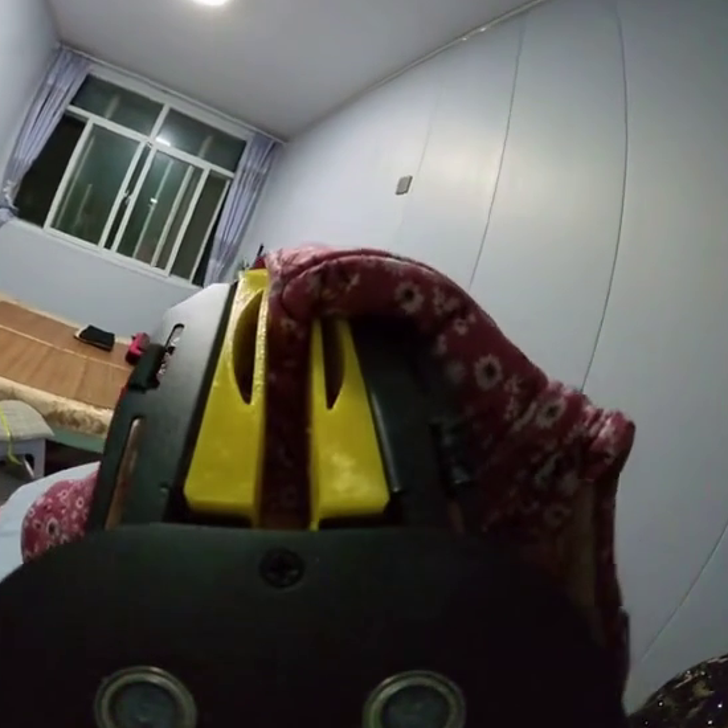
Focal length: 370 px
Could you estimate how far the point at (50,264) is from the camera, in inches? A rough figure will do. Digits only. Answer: 125
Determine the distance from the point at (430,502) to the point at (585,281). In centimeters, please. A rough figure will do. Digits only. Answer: 156
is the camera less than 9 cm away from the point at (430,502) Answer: Yes
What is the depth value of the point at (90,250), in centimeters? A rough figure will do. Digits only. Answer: 347
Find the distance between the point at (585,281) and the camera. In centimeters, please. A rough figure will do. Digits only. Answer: 133
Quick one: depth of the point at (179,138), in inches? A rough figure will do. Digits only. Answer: 150
